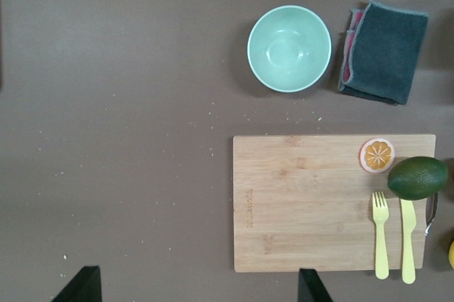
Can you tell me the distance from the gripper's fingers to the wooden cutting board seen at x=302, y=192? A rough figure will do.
16 inches.
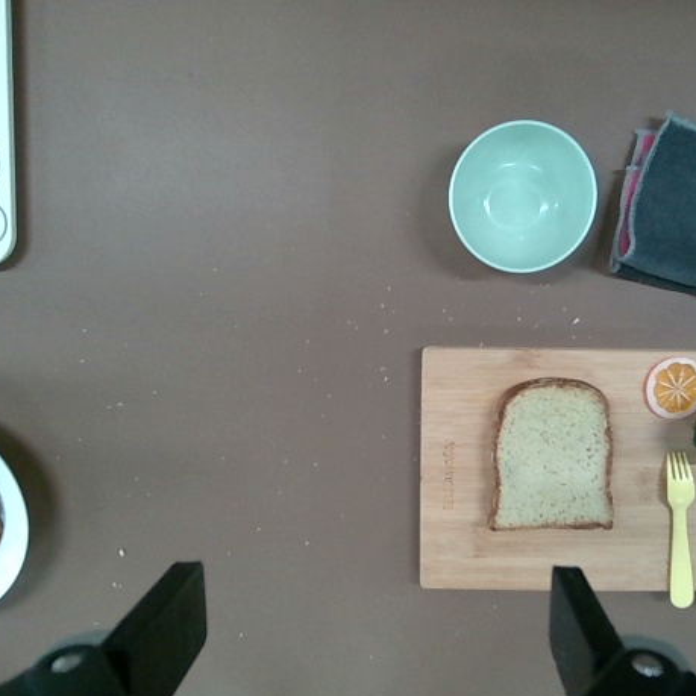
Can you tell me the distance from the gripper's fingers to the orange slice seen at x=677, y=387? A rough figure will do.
17 inches.
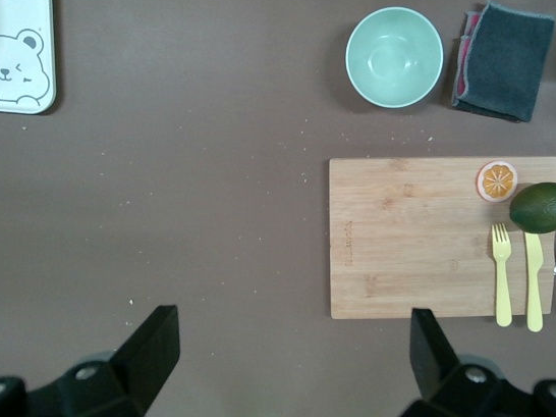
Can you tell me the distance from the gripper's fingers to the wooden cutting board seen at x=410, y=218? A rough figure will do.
16 inches.
